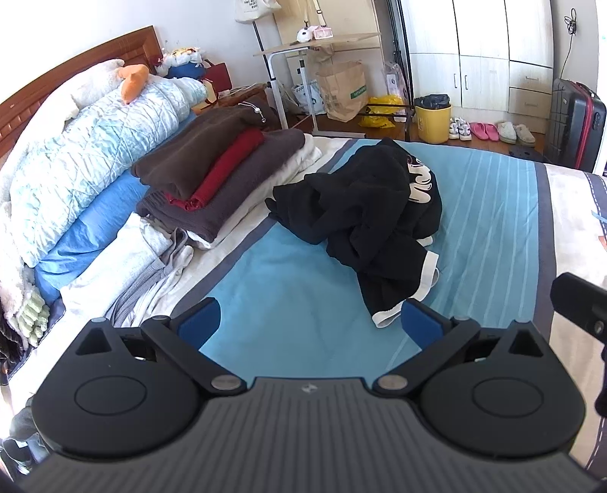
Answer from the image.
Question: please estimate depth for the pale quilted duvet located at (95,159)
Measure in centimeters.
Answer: About 53.3 centimeters.

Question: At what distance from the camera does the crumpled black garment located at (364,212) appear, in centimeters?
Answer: Depth: 36.7 centimeters.

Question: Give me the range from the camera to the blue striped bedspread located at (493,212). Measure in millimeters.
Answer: About 434 millimeters from the camera.

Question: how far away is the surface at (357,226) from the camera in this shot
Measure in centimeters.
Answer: Its depth is about 38.0 centimeters.

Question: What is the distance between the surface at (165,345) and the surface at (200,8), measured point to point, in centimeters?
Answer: It comes to 188.4 centimeters.

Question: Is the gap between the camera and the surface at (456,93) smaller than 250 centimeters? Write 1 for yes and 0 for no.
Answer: 1

